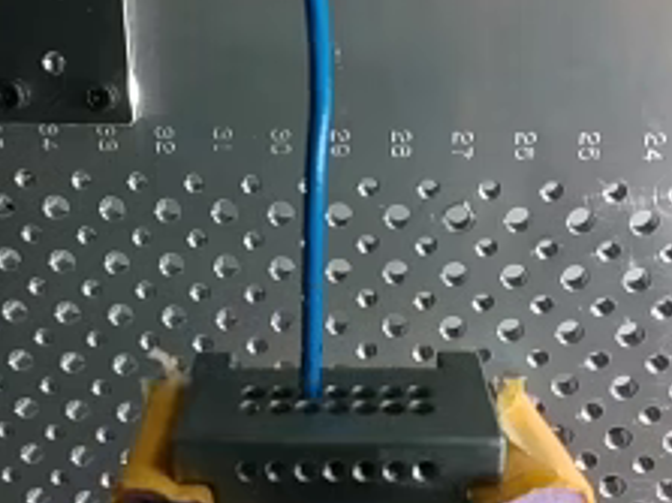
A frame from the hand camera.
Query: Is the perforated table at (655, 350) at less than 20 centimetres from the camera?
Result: Nope
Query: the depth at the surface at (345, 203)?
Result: 30.8 centimetres
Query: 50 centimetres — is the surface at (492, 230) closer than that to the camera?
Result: Yep
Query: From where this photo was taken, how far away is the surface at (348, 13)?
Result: 28.9 centimetres
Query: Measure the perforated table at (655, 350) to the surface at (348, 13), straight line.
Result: 15.4 centimetres
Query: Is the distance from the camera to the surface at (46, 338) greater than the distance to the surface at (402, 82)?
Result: Yep
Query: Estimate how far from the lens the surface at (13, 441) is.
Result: 35.0 centimetres
